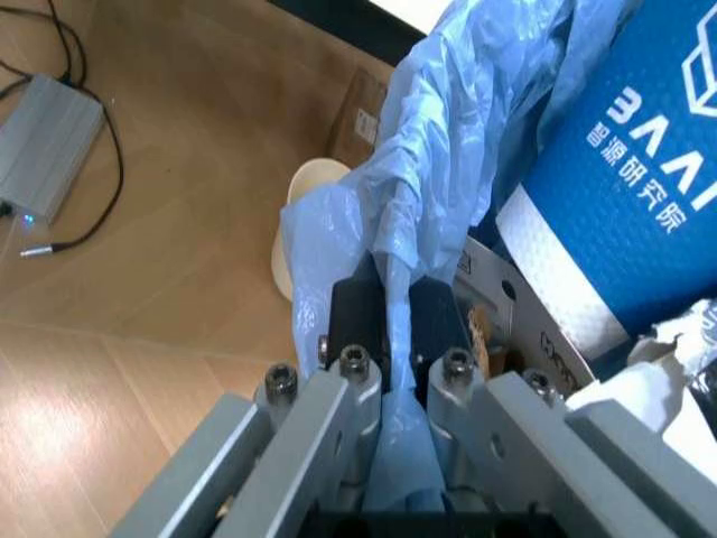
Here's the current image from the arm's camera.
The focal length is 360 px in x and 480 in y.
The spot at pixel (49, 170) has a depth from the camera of 773 millimeters.
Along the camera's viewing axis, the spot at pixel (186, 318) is 854 millimeters out.
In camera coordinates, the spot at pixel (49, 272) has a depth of 756 millimeters.
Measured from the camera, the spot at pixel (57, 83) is 828 millimeters away.
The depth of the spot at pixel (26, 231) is 758 millimeters.
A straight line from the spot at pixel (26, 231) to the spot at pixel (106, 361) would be 265 millimeters long.
